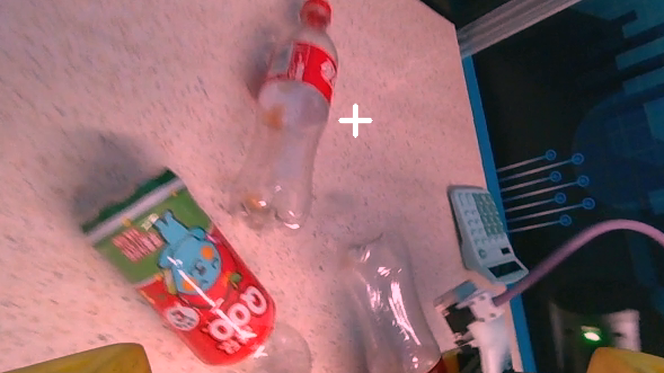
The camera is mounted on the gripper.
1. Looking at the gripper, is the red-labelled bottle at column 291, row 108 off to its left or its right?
Left
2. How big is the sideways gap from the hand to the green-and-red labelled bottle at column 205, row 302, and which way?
95 mm left
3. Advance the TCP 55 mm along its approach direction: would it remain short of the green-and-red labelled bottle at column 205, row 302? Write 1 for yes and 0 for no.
1
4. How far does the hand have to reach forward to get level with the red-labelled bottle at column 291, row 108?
287 mm
